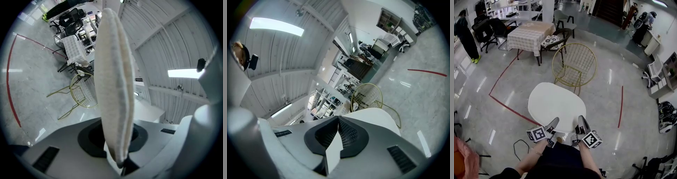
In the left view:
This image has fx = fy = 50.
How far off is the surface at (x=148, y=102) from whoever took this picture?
Roughly 2.786 meters from the viewpoint.
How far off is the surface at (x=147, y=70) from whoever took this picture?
Roughly 2.055 meters from the viewpoint.
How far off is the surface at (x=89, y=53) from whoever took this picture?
Roughly 1.808 meters from the viewpoint.
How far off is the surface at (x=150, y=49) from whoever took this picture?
Roughly 1.375 meters from the viewpoint.
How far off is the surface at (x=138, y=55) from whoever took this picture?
Roughly 1.986 meters from the viewpoint.
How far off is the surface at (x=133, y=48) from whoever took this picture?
Roughly 1.893 meters from the viewpoint.
